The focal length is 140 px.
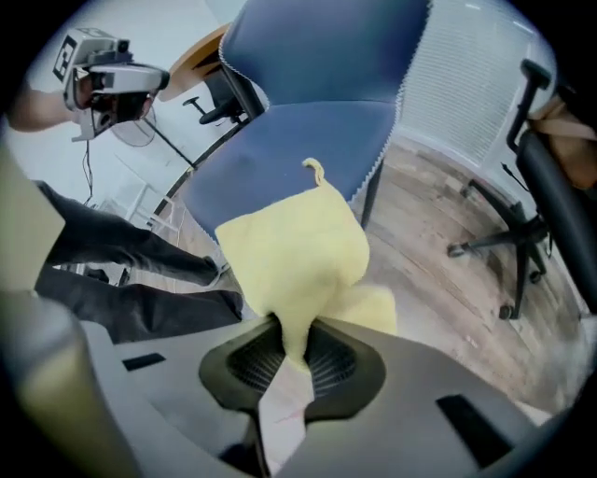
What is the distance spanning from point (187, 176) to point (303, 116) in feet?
5.682

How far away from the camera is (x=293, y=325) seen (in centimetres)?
9.4

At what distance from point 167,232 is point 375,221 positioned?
156.5cm

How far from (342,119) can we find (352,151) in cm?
9.1

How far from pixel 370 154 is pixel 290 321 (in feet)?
0.633

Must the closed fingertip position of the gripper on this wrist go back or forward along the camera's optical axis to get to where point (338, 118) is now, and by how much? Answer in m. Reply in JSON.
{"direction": "forward", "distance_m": 0.072}

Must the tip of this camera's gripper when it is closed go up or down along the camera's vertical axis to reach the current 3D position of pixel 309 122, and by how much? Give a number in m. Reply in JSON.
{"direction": "up", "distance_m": 0.256}

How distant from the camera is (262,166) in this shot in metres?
0.178

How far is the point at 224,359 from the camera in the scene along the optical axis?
1.90 inches

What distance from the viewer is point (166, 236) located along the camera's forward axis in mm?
984

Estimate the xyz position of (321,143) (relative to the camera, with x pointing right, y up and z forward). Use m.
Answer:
(0.031, 0.133, 0.162)

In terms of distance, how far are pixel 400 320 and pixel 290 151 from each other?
0.575 metres

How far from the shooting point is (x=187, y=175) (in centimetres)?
128.6

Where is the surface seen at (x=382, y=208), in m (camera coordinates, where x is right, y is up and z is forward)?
(0.371, 0.152, 0.552)

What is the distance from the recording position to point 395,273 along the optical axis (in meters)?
0.448

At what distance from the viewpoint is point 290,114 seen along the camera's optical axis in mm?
229

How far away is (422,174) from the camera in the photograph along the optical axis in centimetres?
54.3

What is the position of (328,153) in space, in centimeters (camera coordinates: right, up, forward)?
(3.7, 10.8, 15.1)

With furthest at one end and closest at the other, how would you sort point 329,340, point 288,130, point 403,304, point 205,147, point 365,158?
1. point 205,147
2. point 403,304
3. point 288,130
4. point 365,158
5. point 329,340

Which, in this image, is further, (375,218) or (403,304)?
(375,218)

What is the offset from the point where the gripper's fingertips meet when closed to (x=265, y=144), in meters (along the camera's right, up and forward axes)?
(-0.047, 0.218, 0.096)

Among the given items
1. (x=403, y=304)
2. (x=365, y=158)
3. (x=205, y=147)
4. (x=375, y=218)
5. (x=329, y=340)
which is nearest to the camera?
(x=329, y=340)

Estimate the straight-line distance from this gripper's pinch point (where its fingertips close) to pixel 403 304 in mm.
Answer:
504

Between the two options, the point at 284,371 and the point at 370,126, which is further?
the point at 284,371

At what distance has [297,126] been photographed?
20.0cm

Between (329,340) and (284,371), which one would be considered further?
(284,371)
